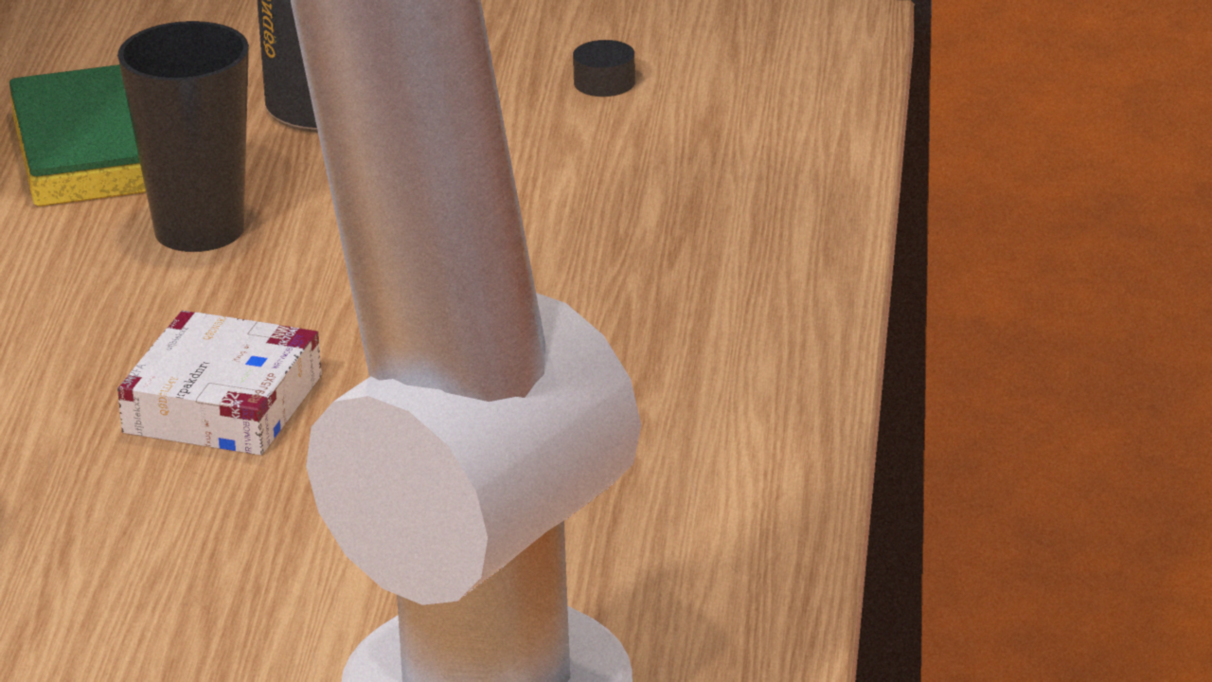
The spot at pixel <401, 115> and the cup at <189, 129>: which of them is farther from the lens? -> the cup at <189, 129>
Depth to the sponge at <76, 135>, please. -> 2.29 meters
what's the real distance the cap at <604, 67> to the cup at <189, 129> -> 0.29 meters
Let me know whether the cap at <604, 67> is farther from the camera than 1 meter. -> yes
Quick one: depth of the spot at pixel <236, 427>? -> 2.05 meters
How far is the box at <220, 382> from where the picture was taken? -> 2.06 meters
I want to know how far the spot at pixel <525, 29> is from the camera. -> 2.45 meters
